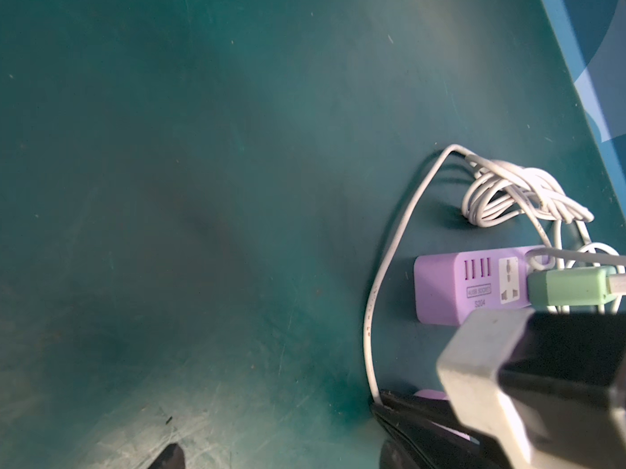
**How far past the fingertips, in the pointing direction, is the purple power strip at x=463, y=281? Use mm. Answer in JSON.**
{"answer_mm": 117}

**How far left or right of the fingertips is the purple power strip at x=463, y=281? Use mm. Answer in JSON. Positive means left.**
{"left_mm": -124}

